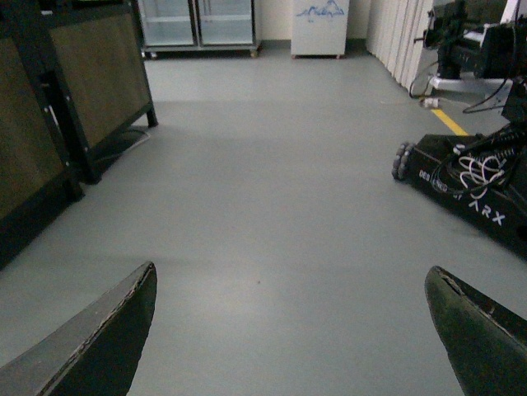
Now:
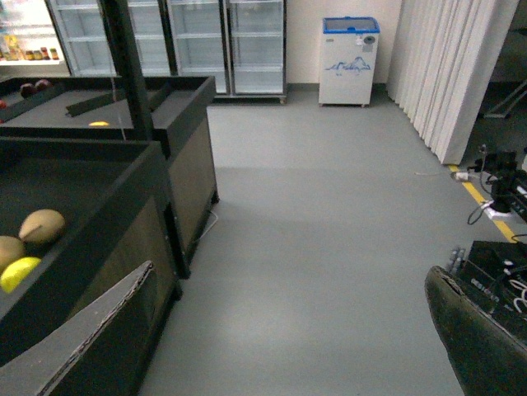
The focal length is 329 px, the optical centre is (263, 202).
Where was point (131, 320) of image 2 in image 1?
on the gripper
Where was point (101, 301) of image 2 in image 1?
on the gripper
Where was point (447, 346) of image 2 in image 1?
on the gripper
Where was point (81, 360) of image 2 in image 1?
on the gripper
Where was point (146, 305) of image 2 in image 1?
on the gripper
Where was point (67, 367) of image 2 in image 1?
on the gripper
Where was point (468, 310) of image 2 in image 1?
on the gripper
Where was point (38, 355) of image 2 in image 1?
on the gripper
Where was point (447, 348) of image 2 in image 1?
on the gripper
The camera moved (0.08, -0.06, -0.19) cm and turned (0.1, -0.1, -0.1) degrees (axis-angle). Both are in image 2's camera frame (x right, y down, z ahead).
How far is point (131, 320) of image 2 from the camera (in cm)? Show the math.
Same point in image 1: it moves with the camera, so can't triangulate
Depth: about 8.3 cm
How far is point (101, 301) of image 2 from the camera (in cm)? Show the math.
Same point in image 1: it moves with the camera, so can't triangulate
Depth: about 8.0 cm
